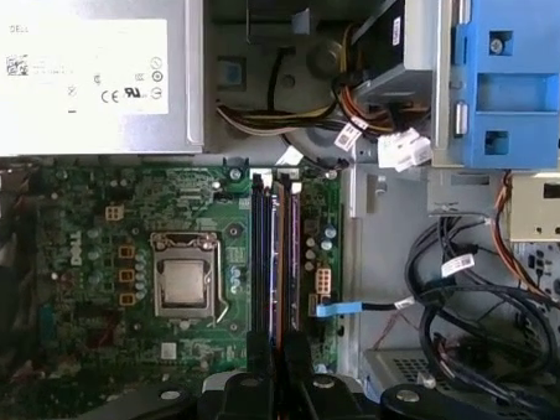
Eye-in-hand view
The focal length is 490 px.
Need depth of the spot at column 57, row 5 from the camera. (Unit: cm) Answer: about 21.1 centimeters
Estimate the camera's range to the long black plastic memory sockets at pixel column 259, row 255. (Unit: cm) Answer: about 36.8 centimeters
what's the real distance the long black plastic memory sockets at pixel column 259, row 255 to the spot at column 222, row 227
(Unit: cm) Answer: about 3.6 centimeters
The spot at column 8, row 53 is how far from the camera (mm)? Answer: about 211 millimeters
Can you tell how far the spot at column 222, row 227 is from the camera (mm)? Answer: about 371 millimeters
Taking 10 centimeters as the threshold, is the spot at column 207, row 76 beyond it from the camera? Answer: yes
